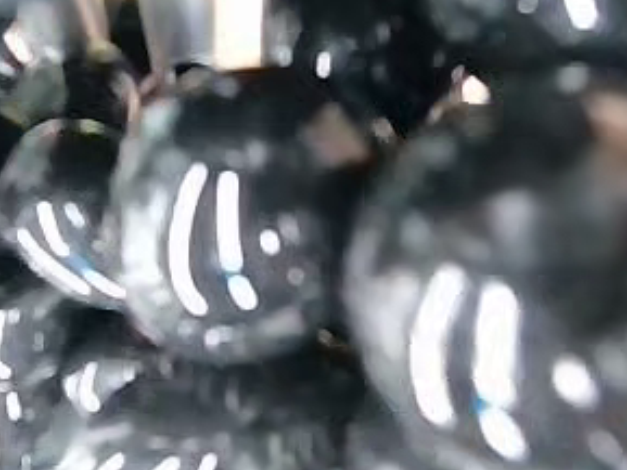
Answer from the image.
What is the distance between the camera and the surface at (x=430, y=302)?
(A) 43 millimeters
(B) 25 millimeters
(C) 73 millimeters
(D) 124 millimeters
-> A
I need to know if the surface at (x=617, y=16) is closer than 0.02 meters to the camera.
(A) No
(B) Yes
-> A
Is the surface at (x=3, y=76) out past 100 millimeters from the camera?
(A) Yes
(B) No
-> B
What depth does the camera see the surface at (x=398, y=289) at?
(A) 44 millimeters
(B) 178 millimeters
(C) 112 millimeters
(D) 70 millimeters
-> A
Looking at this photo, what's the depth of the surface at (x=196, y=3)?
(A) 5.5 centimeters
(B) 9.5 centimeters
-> B
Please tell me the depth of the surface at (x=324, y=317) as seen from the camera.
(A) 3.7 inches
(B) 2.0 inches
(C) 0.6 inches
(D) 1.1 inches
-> B
